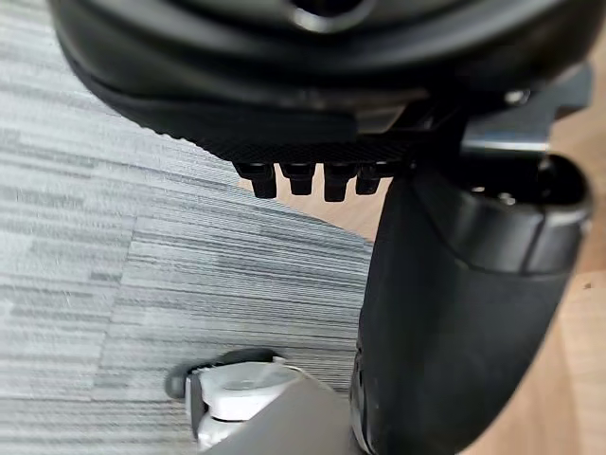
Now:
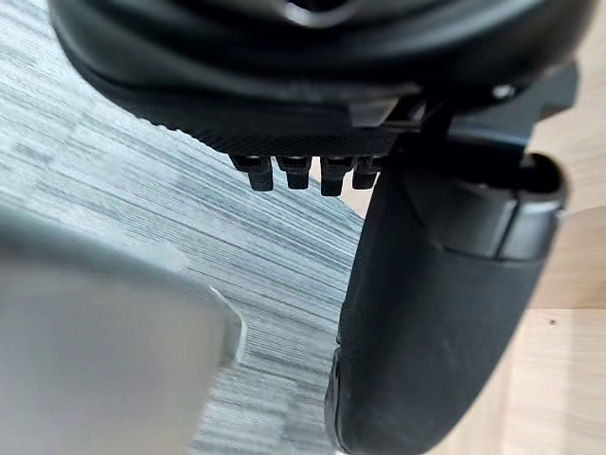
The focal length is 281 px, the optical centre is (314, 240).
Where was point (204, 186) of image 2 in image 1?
[240, 258]
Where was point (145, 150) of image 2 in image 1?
[187, 245]
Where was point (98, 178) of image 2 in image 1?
[160, 280]
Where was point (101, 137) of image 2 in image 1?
[153, 247]
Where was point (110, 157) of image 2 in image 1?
[164, 260]
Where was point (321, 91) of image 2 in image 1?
on the gripper
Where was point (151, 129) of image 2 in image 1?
[188, 226]
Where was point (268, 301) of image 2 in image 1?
[319, 340]
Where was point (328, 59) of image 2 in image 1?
on the gripper
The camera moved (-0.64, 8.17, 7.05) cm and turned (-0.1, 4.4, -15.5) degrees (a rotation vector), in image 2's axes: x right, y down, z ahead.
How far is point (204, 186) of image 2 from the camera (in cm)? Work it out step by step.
Match in image 1: (240, 258)
Lens distortion: small
Corrected for the turn = (240, 258) rotated by (0.1, -4.4, 15.5) degrees = (215, 234)
Shift in y = 234 - 186 = 48 px
Pixels from centre = 234 - 240 = -6 px
Depth = (focal length * move down - pixels from centre * move ahead) / shift = (281 * 8.17 - (-6) * 7.05) / 48 = (2295.77 - (-42.3)) / 48 = 2338.07 / 48 = 48.7 cm
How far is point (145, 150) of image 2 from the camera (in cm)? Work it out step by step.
Match in image 1: (187, 245)
Lens distortion: small
Corrected for the turn = (187, 245) rotated by (0.1, -4.4, 15.5) degrees = (164, 206)
Shift in y = 206 - 150 = 56 px
Pixels from centre = 206 - 240 = -34 px
Depth = (focal length * move down - pixels from centre * move ahead) / shift = (281 * 8.17 - (-34) * 7.05) / 56 = (2295.77 - (-239.7)) / 56 = 2535.47 / 56 = 45.3 cm
